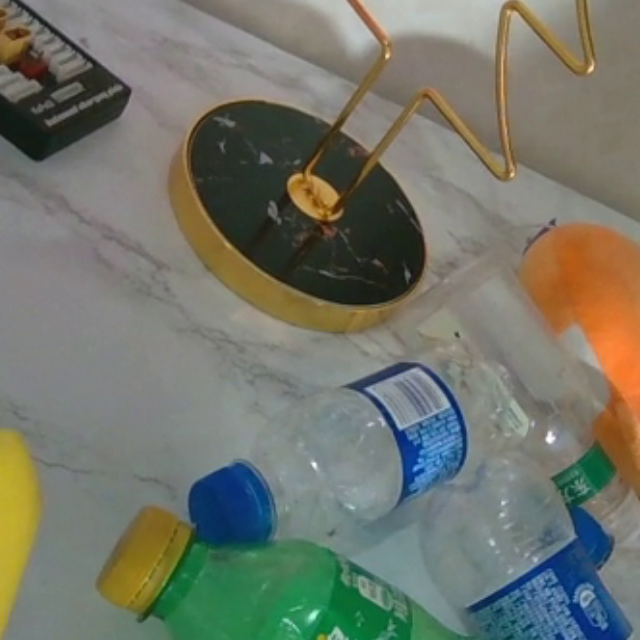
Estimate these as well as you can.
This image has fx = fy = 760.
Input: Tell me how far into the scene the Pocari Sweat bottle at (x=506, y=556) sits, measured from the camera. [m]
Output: 0.306 m
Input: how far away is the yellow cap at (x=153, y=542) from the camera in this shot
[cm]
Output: 22.9 cm
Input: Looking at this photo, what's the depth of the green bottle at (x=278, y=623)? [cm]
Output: 22.7 cm
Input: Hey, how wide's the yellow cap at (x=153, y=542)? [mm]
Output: 19 mm
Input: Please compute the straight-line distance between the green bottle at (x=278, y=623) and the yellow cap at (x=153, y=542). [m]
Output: 0.045 m
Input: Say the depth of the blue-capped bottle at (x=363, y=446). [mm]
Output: 292 mm
